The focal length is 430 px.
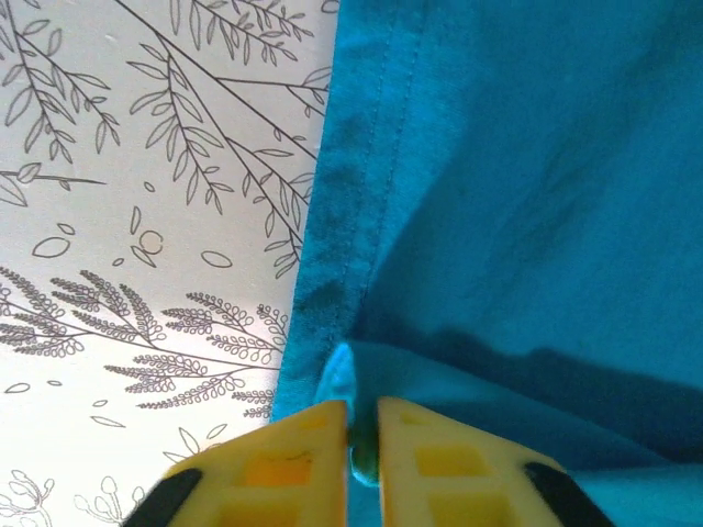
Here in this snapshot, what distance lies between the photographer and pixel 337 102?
106 mm

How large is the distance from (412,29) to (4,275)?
11.7 cm

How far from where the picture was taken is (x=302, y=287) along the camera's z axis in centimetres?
11.7

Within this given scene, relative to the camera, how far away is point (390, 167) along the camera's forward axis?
0.111 m

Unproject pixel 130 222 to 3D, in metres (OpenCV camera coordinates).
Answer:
(-0.056, -0.010, 0.106)

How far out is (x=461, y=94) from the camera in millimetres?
108

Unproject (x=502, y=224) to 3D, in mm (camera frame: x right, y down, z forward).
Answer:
(41, -11, 119)

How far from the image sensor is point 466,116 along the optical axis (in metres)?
0.110

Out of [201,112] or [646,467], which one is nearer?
[201,112]

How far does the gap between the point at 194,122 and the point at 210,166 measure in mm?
11

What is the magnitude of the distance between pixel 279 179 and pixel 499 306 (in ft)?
0.239

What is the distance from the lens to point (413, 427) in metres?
0.076

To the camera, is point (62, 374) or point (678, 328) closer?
point (62, 374)

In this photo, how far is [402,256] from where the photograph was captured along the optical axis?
0.383 feet

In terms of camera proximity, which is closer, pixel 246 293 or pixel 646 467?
pixel 246 293

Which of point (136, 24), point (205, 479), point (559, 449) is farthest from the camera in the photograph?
point (559, 449)

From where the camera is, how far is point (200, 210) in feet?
0.355

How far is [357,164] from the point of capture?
10.9cm

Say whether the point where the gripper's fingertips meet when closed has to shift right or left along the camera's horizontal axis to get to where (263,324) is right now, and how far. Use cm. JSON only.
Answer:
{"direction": "left", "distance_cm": 2.7}

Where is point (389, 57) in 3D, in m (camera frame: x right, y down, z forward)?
(0.008, -0.050, 0.104)

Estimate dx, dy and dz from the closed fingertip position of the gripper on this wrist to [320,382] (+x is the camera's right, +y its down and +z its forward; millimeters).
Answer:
(-12, -1, 28)

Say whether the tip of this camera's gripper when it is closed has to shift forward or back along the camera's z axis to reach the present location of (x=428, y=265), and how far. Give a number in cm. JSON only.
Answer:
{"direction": "forward", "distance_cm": 2.5}

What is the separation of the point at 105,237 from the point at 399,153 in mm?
77

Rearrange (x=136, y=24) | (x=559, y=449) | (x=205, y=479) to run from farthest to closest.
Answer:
(x=559, y=449)
(x=136, y=24)
(x=205, y=479)

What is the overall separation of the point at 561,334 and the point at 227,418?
0.343ft

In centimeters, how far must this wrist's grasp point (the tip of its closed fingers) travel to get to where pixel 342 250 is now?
4.4

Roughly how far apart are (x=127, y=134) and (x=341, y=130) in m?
0.051
